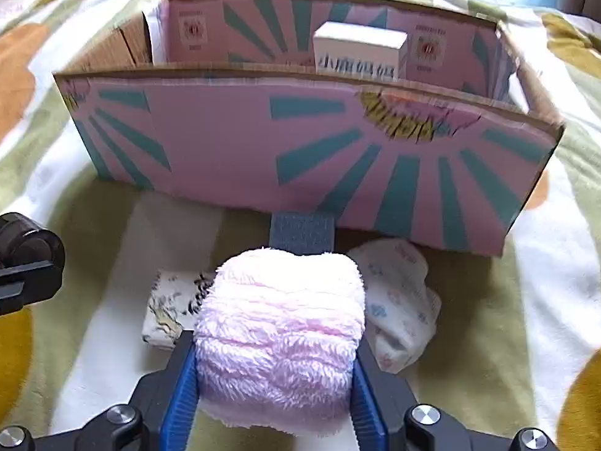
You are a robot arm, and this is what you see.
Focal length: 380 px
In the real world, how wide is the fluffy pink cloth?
Close to 1.9 inches.
